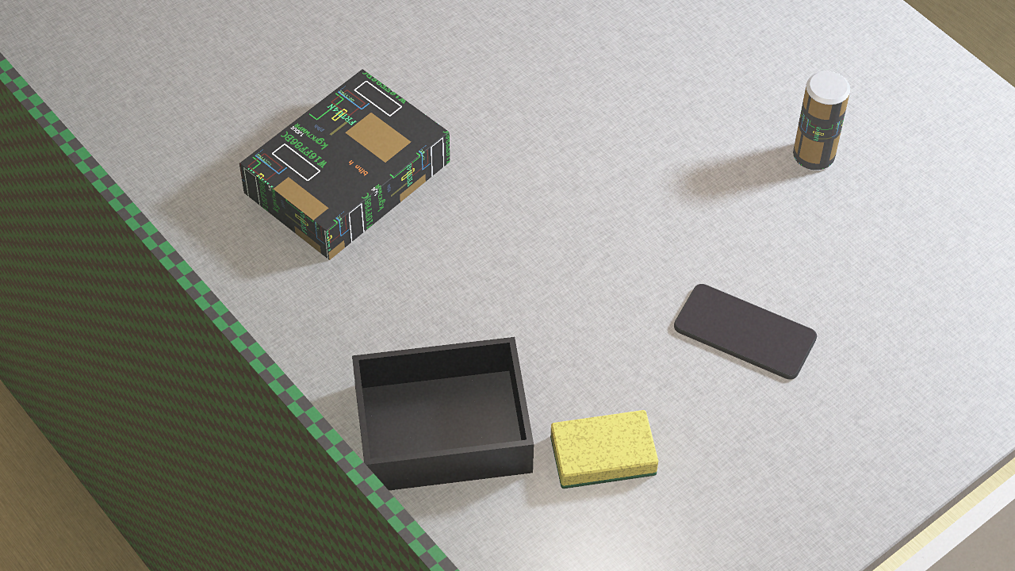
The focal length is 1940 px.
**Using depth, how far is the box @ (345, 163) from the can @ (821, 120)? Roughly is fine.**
Roughly 2 feet.

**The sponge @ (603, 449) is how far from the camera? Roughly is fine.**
7 feet or so.

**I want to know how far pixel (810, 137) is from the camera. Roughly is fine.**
8 feet.

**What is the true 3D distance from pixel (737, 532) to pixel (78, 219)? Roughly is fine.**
3 feet or so.

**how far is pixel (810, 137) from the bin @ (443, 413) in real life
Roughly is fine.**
About 2 feet.

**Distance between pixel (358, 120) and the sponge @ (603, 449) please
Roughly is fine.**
About 2 feet, straight-line.

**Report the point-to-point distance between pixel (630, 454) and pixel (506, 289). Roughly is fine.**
1 foot or so.

